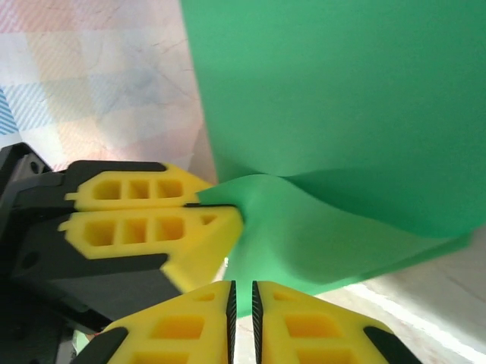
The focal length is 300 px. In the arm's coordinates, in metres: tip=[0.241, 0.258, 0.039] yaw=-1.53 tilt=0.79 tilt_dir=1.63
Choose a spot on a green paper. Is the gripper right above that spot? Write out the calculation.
Green paper: at (311, 246)
Spot straight below the gripper: (290, 258)
Gap right in the picture ≈ 0.006 m
Gap up in the picture ≈ 0.009 m
Picture right, in the arm's axes = (cos(yaw), sin(yaw)) = (cos(-1.53), sin(-1.53)) = (0.041, -0.999)
Picture up, in the arm's axes = (-sin(yaw), cos(yaw)) = (0.999, 0.041)
Move = gap right × picture right + gap up × picture up = 0.006 × (0.041, -0.999) + 0.009 × (0.999, 0.041) = (0.009, -0.006) m
Target = tip + move = (0.241, 0.258) + (0.009, -0.006) = (0.250, 0.252) m
Distance to move = √(0.009² + (-0.006)²) = 0.011 m
Lined up (within 0.02 m)? 0.011 < 0.02, so yes
